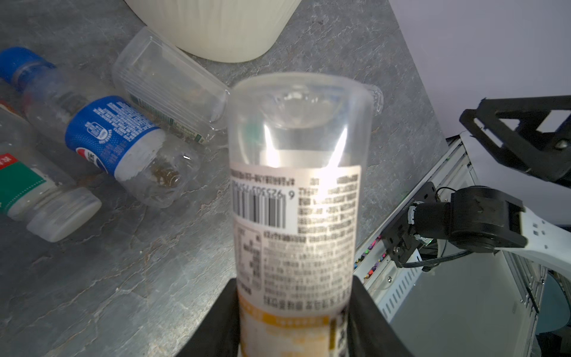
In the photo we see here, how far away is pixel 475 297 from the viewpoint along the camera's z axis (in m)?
0.469

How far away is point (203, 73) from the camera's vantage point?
198 millimetres

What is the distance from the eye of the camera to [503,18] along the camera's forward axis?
1.302ft

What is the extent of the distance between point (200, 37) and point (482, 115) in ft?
0.989

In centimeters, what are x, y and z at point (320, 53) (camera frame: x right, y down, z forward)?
(5.6, -20.3, 35.7)

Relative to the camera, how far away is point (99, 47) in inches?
8.34

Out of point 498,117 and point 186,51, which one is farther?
point 186,51

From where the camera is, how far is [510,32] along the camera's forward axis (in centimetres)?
39.8

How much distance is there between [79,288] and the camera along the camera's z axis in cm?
17.9

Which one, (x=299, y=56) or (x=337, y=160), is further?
(x=299, y=56)

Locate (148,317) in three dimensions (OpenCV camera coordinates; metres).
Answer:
(-0.139, 0.130, 0.198)

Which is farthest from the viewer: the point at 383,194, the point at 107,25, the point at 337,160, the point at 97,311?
the point at 383,194

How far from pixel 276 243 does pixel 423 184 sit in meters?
0.487

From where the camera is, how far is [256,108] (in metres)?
0.060

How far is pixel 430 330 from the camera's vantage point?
381 mm

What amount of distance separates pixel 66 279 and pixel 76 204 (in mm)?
74

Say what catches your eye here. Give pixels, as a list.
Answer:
- clear labelled bottle [296,172]

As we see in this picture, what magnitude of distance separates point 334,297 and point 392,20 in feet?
2.028
